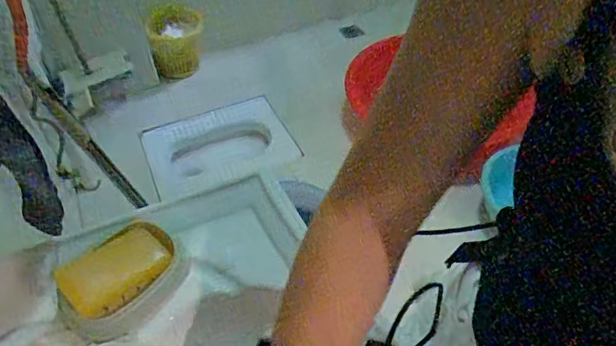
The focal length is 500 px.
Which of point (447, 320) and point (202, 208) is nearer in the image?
point (447, 320)

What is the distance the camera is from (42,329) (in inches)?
19.01

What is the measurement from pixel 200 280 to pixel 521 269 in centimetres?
32.0

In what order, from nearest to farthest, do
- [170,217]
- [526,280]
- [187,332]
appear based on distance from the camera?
[526,280]
[187,332]
[170,217]

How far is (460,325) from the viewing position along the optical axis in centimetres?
46.1

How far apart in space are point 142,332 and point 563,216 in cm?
40.5

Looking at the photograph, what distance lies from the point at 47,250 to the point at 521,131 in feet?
1.65

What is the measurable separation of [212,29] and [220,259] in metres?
0.25

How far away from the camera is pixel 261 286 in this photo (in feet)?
1.77

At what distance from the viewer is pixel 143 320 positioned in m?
0.50

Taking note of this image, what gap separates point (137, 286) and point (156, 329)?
4.9cm

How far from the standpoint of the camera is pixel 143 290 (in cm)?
51.5

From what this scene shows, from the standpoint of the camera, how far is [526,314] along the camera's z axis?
0.41m

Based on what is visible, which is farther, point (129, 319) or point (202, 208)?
point (202, 208)

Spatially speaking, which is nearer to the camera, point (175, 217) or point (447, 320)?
point (447, 320)

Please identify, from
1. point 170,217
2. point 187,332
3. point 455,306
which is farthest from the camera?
point 170,217

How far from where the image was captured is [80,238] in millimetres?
572

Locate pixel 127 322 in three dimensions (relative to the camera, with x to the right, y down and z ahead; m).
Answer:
(-0.181, 0.150, 0.495)

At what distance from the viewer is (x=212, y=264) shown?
1.808ft

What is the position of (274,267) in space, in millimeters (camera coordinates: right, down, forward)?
(-37, 105, 552)

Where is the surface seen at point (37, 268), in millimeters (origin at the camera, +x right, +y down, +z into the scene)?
(-302, 106, 554)

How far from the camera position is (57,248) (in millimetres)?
560

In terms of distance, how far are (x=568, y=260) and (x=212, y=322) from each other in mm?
348
